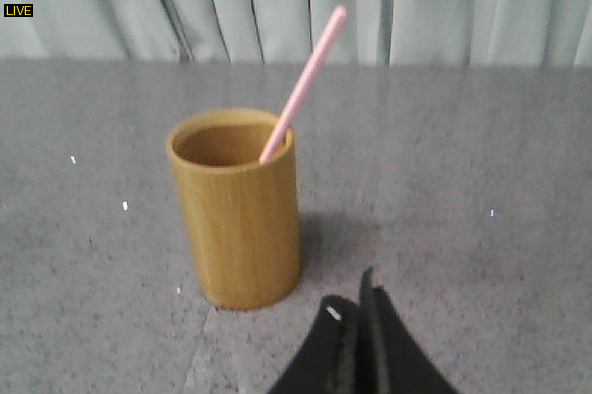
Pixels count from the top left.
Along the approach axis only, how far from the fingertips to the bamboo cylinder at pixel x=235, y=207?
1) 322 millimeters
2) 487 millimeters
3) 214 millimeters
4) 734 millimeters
3
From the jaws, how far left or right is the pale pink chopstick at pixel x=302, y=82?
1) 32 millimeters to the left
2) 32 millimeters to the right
1
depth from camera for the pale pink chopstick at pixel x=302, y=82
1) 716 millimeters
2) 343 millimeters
2
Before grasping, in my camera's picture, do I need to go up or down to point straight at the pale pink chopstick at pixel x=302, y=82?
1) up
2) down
1
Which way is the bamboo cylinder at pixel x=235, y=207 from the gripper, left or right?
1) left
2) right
1
